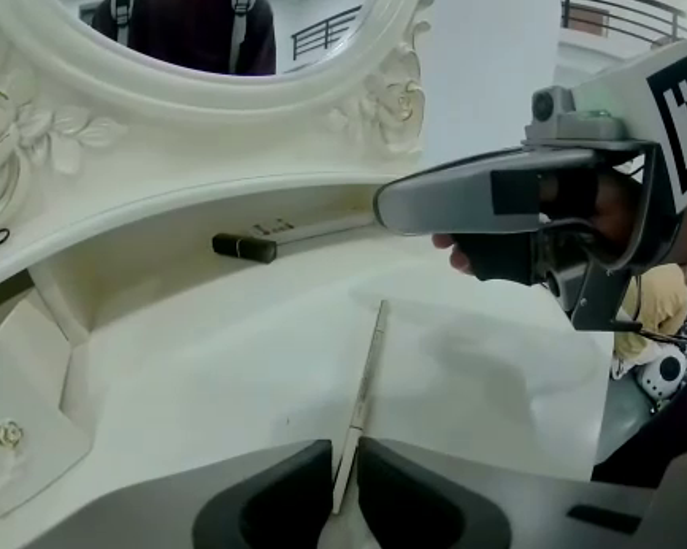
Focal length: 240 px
Which of pixel 432,261 or pixel 443,281 is the shorter distance from the camera? Return JSON. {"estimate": "pixel 443,281"}
Estimate depth: pixel 429,349. Give it in millimetres. Return JSON. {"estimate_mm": 159}
Work out whether pixel 565,326 or pixel 184,395 is the more distant one. Return JSON. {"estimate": "pixel 565,326"}
How far into the scene is pixel 554,359, counting from the camera? Give it in millimetres. Return JSON. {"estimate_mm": 153}
Pixel 265,248: less than 100 mm from camera? Return JSON. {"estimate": false}
how far pixel 184,395 from pixel 429,349
Give it in millimetres. Return JSON. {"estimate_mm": 162}
